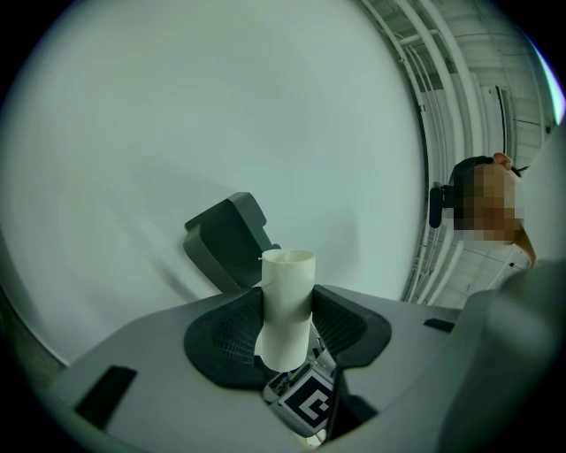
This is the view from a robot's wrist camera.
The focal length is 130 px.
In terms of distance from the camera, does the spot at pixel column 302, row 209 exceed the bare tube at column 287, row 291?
yes
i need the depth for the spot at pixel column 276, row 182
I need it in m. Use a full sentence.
In this image, the depth of the spot at pixel column 276, row 182 is roughly 0.214 meters.
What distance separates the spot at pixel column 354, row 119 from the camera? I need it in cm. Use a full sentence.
From the viewpoint of this photo, the spot at pixel column 354, row 119 is 26.7 centimeters away.
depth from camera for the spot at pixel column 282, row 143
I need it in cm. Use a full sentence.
Measured from the camera, the spot at pixel column 282, row 143 is 20.1 centimeters away.
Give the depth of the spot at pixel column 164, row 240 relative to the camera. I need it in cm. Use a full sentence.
Measured from the camera, the spot at pixel column 164, row 240 is 15.2 centimeters away.
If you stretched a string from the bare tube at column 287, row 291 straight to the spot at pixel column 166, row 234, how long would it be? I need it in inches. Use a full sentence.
Taking depth into account, the bare tube at column 287, row 291 and the spot at pixel column 166, row 234 are 7.2 inches apart.
